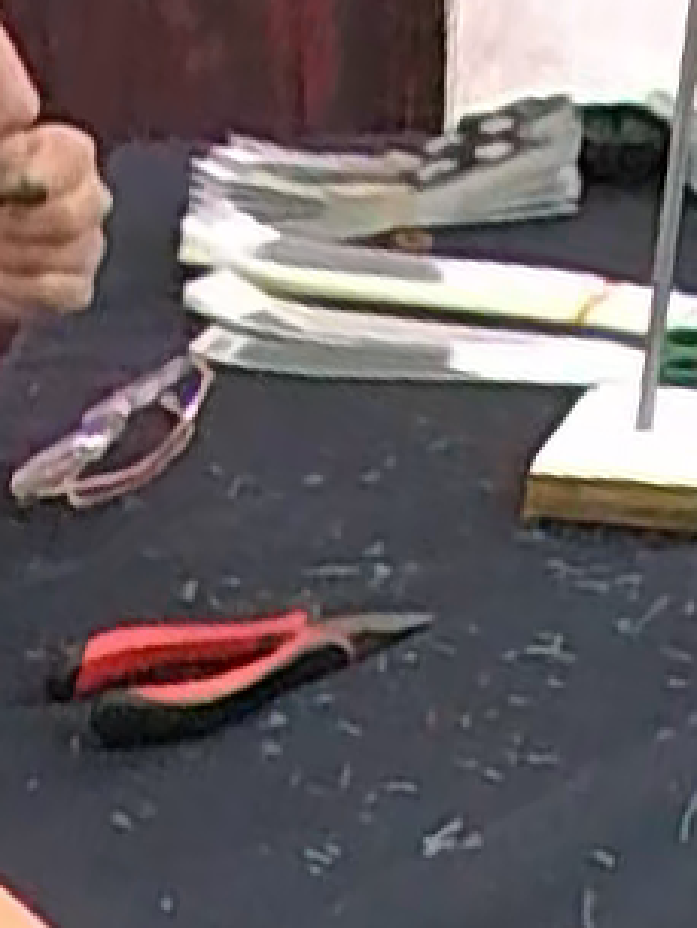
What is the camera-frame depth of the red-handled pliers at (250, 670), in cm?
56.4
